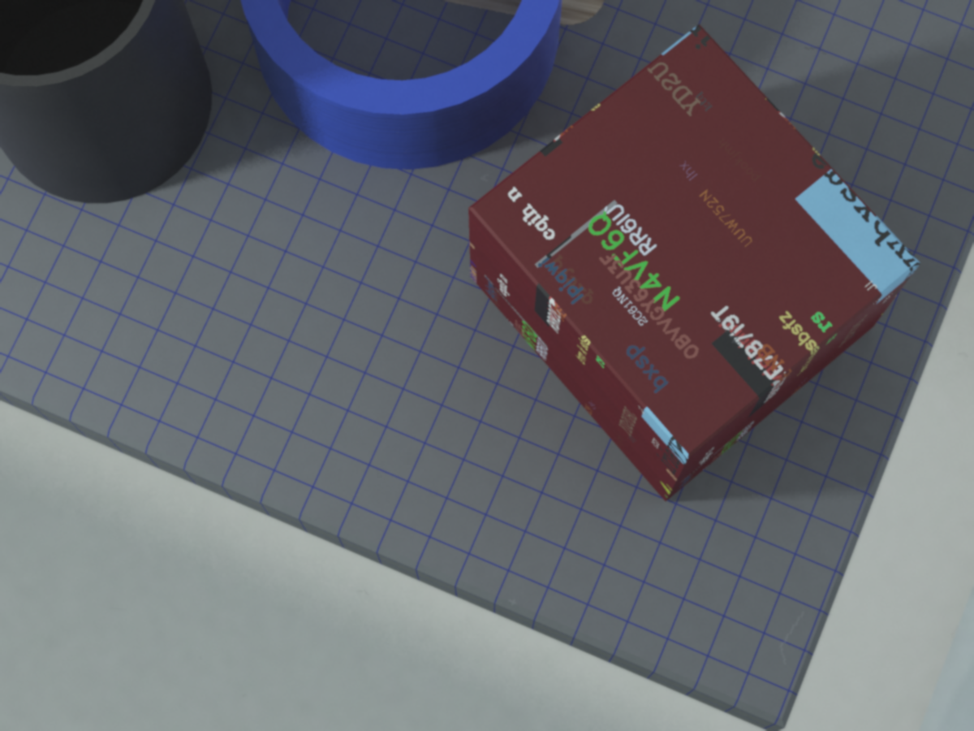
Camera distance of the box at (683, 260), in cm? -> The camera is 53.9cm from the box at (683, 260).
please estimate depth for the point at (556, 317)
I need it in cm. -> The camera is 54.5cm from the point at (556, 317).
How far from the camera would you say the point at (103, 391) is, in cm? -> Close to 60.2cm.
